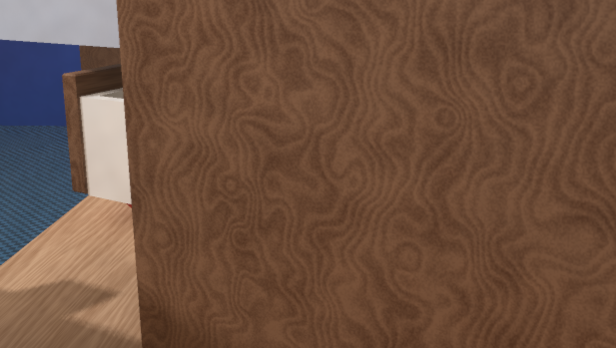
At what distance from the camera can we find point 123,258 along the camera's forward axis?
2.483 feet

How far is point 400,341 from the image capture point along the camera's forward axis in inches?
16.16

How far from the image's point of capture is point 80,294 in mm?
681

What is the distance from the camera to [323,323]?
1.424 ft

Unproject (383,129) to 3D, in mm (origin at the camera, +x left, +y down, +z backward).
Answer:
(-33, -20, -389)

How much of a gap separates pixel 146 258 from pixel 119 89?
124 mm

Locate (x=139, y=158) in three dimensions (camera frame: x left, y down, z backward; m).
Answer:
(0.093, -0.009, -0.481)

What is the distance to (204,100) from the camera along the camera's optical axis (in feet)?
1.460

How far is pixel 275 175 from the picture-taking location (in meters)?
0.430

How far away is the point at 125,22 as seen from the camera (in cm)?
46.4

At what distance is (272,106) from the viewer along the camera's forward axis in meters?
0.421

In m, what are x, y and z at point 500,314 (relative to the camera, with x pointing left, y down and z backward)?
(-0.082, 0.060, -0.378)

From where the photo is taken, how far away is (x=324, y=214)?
0.418 metres
